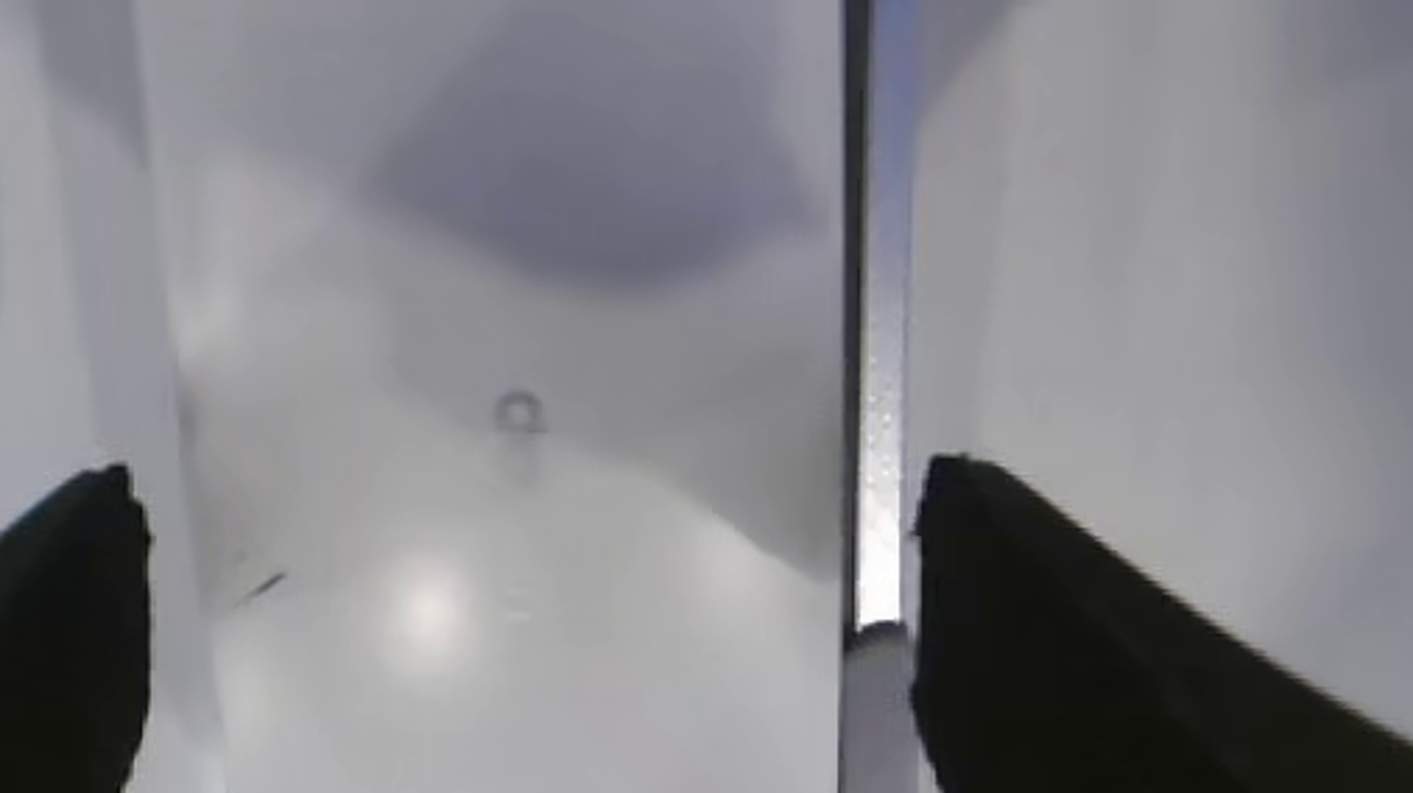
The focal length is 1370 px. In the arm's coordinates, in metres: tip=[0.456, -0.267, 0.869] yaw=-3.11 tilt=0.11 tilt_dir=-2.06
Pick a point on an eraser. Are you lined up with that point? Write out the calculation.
Eraser: pixel (495, 286)
Going straight down, the gripper lands at: (521, 494)
Offset right in the image ≈ -0.002 m
Offset up in the image ≈ 0.020 m
Image right, in the arm's axes = (cos(yaw), sin(yaw)) = (cos(-3.11), sin(-3.11)) = (-1.000, -0.032)
Image up, in the arm's axes = (-sin(yaw), cos(yaw)) = (0.032, -1.000)
Move = offset right * image right + offset up * image up = -0.002 * (-1.000, -0.032) + 0.020 * (0.032, -1.000) = (0.003, -0.020) m
Goal = tip + move = (0.456, -0.267) + (0.003, -0.020) = (0.459, -0.287) m
Distance to move = sqrt(0.003^2 + (-0.020)^2) = 0.02022 m
Lined up (within 0.02 m)? 0.02022 >= 0.02, so no
